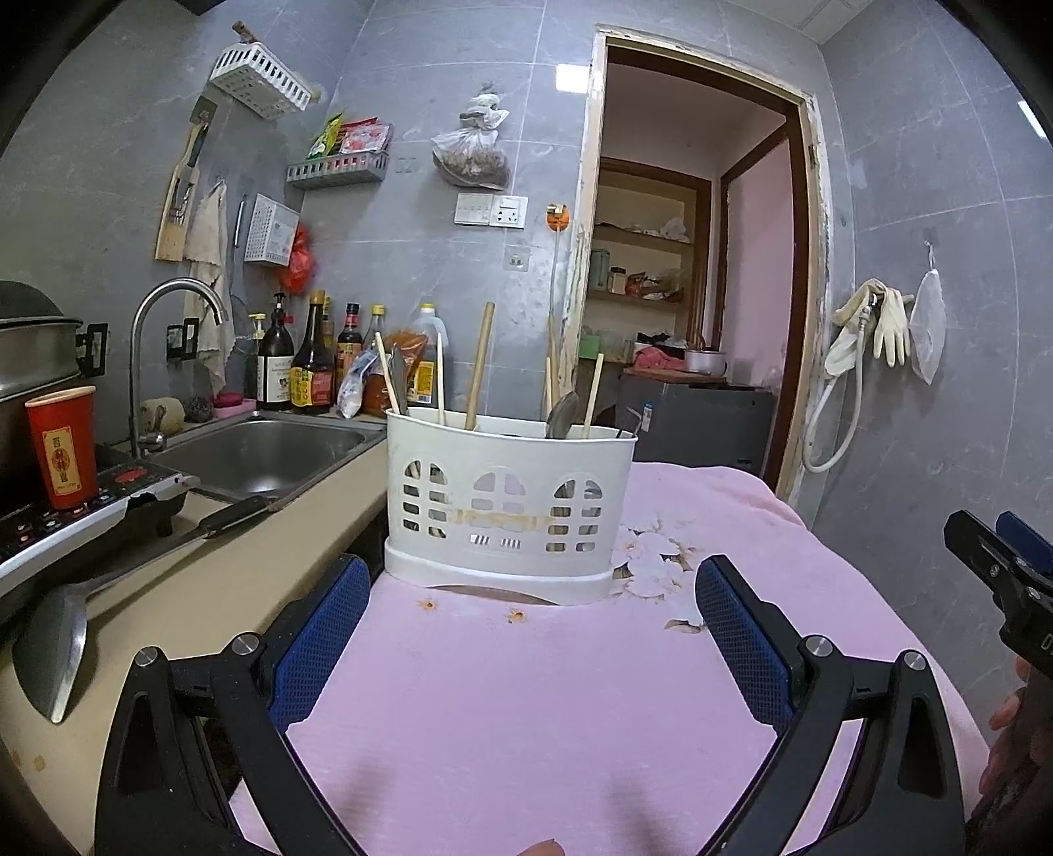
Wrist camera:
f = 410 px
Q: Would moving the gripper leftward in the image take it from the doorway at 663,197 toward the white perforated plastic utensil caddy at 484,506?
A: yes
Q: In image terms, which way, right or left, should the gripper shift to go from the white perforated plastic utensil caddy at 484,506 over to the doorway at 663,197?
A: right
Q: Someone says the white perforated plastic utensil caddy at 484,506 is farther from the camera than the doorway at 663,197. Are they right?
A: no
Q: Cropping slivers off the image's lower edge, which object is lost sooner, the doorway at 663,197 or the white perforated plastic utensil caddy at 484,506?
A: the white perforated plastic utensil caddy
Q: Suppose a depth sensor's output is colored so far things are bright and near things are dark. Which of the doorway at 663,197 or the white perforated plastic utensil caddy at 484,506 shows up brighter?
A: the doorway
